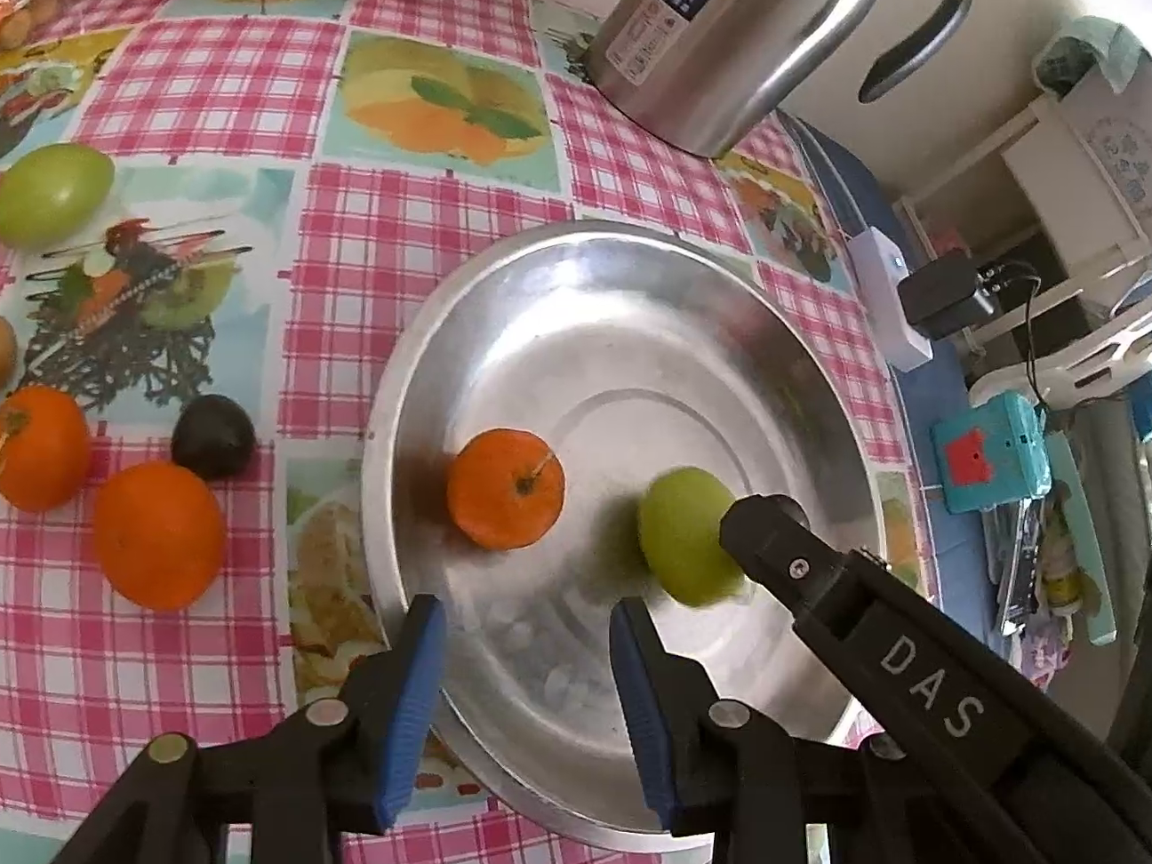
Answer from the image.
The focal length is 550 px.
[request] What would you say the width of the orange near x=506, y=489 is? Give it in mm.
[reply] 36 mm
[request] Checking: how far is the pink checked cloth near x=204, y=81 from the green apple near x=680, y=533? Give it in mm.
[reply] 293 mm
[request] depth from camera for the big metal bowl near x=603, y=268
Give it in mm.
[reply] 209 mm
